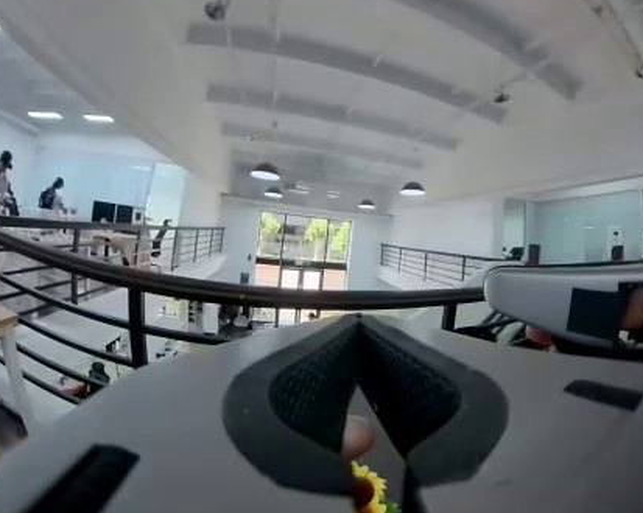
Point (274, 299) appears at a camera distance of 94.0 cm.
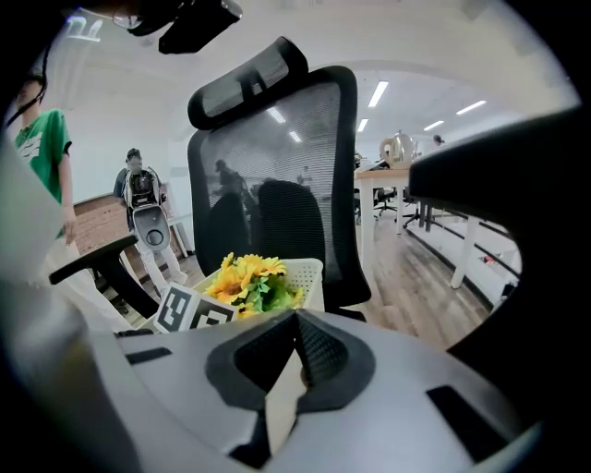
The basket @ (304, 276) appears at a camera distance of 28.9 cm.
